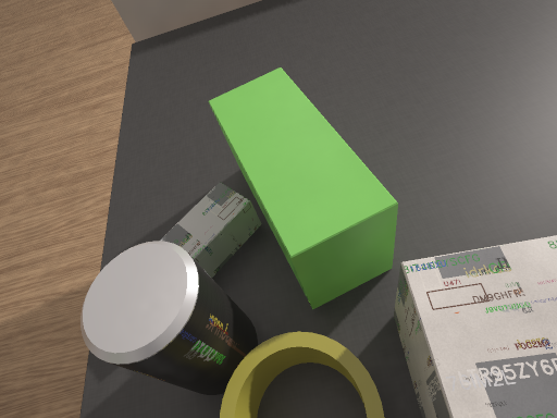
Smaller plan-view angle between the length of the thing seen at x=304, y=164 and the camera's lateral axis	66°
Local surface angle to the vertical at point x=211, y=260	0°
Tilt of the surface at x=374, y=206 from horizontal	1°
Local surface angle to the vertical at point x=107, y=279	90°
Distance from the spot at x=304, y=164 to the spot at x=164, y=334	14 centimeters
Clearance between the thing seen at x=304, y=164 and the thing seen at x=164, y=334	5 centimeters
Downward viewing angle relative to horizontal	53°
